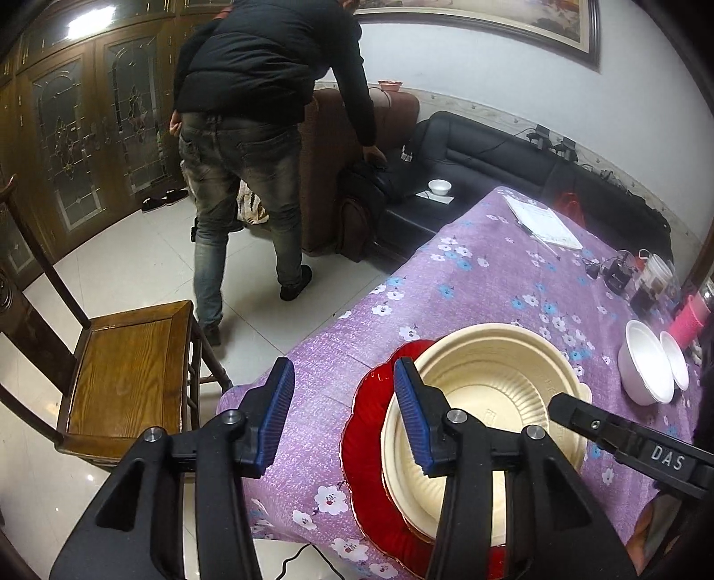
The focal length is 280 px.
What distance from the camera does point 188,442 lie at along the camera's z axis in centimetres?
6.6

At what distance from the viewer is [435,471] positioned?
62 millimetres

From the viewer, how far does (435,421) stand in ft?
0.248

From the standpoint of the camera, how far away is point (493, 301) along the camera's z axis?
320 mm

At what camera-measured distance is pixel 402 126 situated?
1.465 m

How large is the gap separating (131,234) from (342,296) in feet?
6.132

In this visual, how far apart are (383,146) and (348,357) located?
1.506 m

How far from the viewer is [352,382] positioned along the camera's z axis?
22.7 cm

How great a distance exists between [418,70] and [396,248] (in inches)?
53.02

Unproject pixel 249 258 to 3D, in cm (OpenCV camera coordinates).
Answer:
(-55.3, -20.2, 155.9)

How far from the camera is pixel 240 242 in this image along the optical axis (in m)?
1.666

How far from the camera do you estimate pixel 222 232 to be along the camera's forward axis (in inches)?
37.46

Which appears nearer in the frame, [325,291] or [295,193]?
[295,193]

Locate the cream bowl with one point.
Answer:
(487,402)

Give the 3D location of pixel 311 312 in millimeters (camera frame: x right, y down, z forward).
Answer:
(-148, 95, 1287)

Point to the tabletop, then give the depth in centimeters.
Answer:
(469, 277), 34.7 centimeters

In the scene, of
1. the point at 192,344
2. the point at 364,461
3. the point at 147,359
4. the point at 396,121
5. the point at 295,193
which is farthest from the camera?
the point at 396,121

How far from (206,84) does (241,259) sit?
3.715 feet

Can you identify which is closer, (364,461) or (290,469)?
(364,461)
